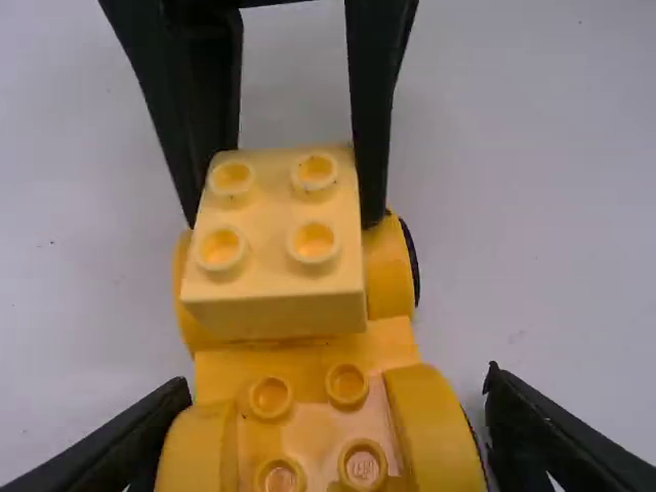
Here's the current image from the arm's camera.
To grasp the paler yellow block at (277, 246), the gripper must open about 3.1cm.
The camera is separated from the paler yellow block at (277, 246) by 7.4cm.
